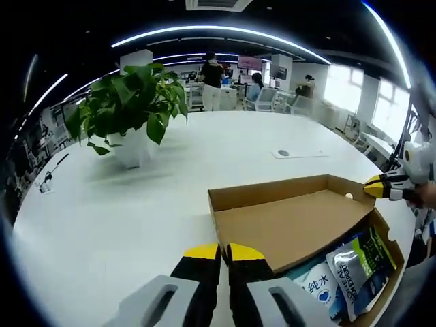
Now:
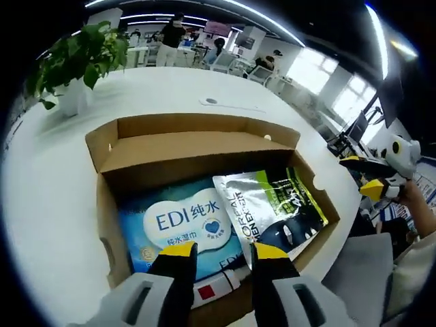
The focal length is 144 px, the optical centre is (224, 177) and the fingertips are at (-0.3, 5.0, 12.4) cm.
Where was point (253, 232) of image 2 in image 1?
[352, 294]
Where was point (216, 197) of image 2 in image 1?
[326, 271]
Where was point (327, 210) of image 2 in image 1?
[396, 257]
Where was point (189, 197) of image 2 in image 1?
[305, 275]
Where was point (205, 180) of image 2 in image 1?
[317, 258]
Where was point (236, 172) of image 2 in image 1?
[339, 244]
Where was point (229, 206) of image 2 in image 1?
[338, 277]
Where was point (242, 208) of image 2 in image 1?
[346, 277]
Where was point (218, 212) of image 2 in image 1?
[327, 283]
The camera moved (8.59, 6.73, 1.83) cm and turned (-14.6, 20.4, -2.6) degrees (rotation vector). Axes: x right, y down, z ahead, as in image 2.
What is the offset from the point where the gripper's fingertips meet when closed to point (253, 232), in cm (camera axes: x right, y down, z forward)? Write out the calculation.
Match in image 1: (352, 294)
Lens distortion: too large to triangulate
Depth by eye ≈ 14.2 cm
Right of the camera ≈ 3.0 cm
Down from the camera ≈ 5.9 cm
Offset = (right, down, depth) − fingertips = (3.0, 5.9, 14.2) − (-0.3, 5.0, 12.4) = (3.3, 0.9, 1.8) cm
Between the fingers? no
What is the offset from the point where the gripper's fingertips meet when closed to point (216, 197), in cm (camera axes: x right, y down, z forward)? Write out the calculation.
Match in image 1: (326, 271)
Lens distortion: too large to triangulate
Depth by eye ≈ 17.6 cm
Right of the camera = (x − centre x) × depth / focal length = (216 − 224) × 17.6 / 144 = -1.0 cm
Down from the camera = (y − centre y) × depth / focal length = (197 − 177) × 17.6 / 144 = 2.4 cm
Offset = (right, down, depth) − fingertips = (-1.0, 2.4, 17.6) − (-0.3, 5.0, 12.4) = (-0.7, -2.6, 5.2) cm
Between the fingers? no
